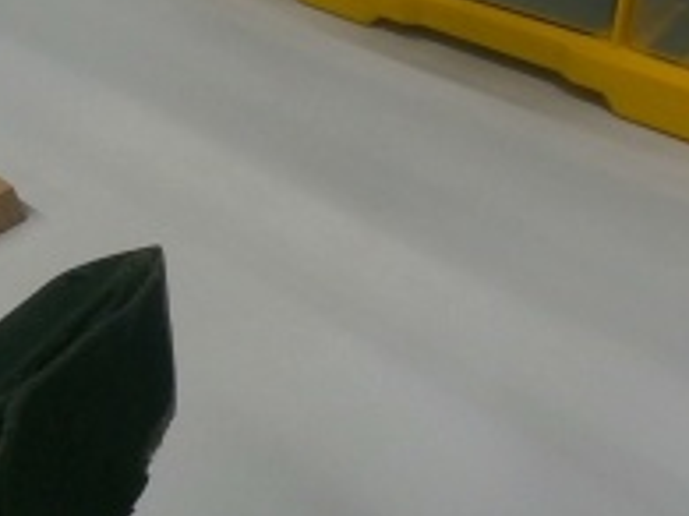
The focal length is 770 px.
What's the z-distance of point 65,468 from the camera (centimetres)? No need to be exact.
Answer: 7
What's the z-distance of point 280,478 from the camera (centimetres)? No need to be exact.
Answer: 20
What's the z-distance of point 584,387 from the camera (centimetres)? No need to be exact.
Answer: 22
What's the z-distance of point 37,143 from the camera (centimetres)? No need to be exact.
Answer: 33
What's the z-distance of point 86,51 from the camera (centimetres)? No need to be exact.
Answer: 39
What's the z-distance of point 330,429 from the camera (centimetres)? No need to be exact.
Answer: 21
